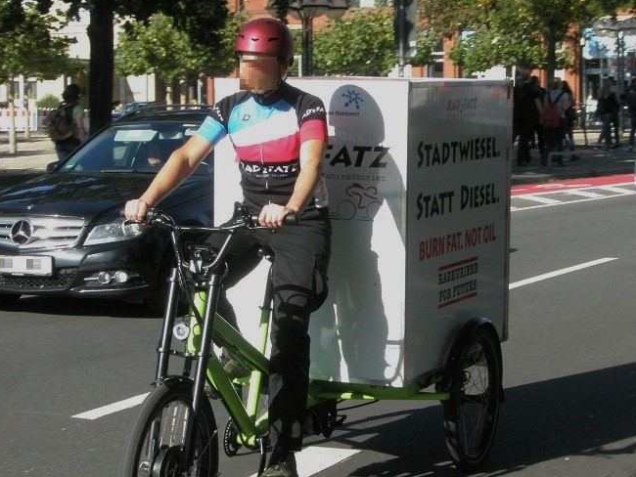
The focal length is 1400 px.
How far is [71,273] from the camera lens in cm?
1053

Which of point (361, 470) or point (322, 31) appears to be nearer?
point (361, 470)

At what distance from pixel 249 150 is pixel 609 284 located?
7.69m

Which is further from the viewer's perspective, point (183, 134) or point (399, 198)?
point (183, 134)

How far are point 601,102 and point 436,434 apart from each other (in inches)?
1231

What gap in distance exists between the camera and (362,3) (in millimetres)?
70924

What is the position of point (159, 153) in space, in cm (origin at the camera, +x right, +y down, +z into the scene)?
(-134, -71, 1197)

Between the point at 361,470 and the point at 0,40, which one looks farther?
the point at 0,40

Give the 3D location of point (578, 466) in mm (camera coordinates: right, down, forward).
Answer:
(1230, 1078, 6562)

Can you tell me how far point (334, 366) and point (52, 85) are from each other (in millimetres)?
71431

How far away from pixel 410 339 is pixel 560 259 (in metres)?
8.92

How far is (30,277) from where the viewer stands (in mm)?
10635

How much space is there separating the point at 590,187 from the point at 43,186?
15579 mm

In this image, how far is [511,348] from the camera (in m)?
9.59

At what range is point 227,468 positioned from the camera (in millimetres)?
6496

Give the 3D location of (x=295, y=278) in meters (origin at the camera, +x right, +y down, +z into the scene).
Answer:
(-0.08, 0.15, 5.31)

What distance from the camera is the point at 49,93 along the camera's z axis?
71.1 meters

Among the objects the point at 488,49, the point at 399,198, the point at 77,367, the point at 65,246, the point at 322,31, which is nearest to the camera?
the point at 399,198

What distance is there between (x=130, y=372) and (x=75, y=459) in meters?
2.05

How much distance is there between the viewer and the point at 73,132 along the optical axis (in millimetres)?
19528

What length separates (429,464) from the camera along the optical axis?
6.55 m

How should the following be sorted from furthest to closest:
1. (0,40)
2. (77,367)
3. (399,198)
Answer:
1. (0,40)
2. (77,367)
3. (399,198)

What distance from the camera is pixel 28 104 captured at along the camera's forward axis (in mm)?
66107
